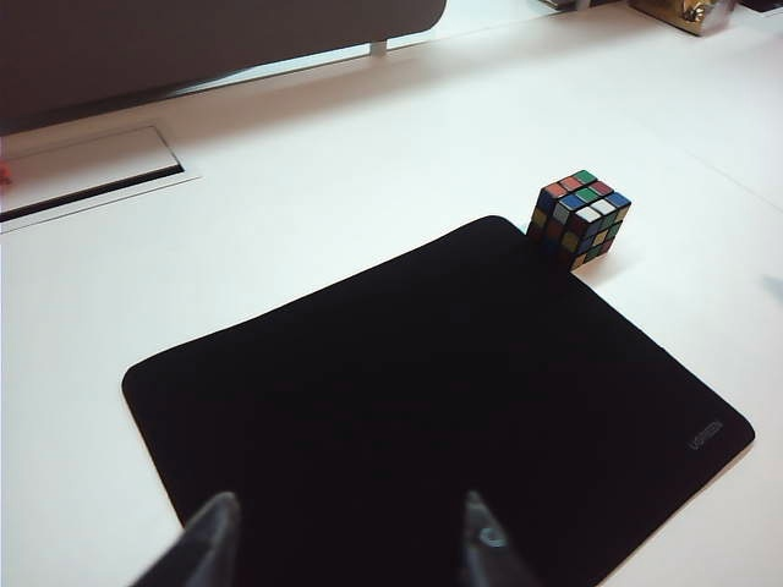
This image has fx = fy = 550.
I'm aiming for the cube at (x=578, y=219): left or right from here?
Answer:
Right
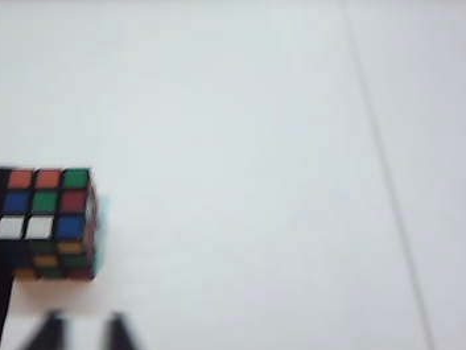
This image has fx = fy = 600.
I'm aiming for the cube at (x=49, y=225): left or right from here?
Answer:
Left
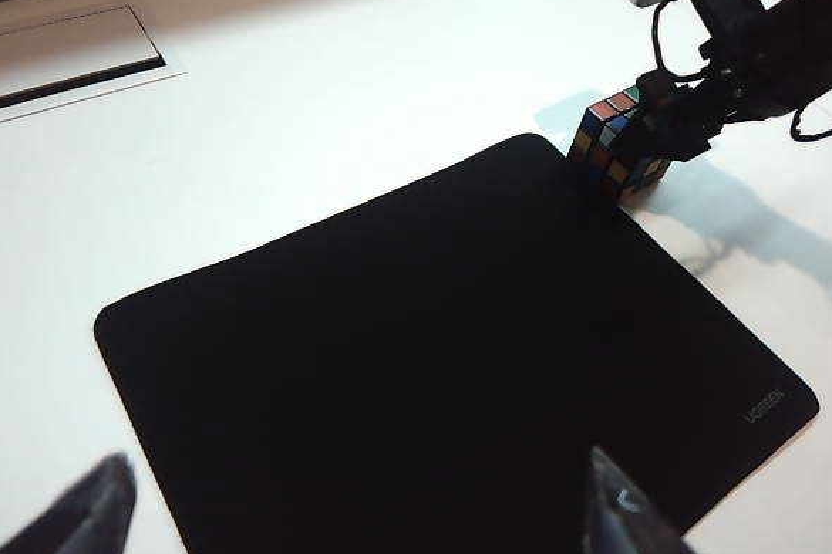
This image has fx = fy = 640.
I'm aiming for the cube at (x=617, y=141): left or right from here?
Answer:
Right
